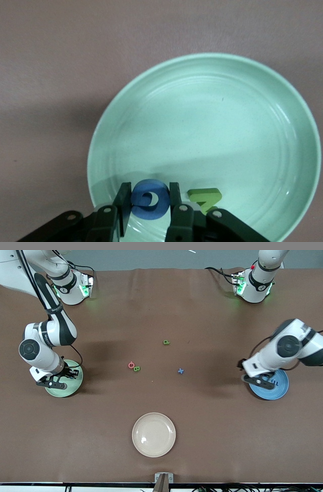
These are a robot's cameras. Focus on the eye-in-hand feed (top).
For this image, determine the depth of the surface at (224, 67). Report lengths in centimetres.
The camera is 15.8cm from the surface at (224, 67).
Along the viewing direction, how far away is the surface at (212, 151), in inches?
I'd estimate 7.2in.
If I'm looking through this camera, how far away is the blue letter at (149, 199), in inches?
I'd say 6.0in.
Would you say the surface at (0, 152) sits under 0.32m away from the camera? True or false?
true
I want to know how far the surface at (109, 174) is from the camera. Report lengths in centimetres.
Maybe 17.2cm.
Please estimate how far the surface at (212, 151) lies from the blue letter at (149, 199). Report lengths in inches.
I get 2.8in.
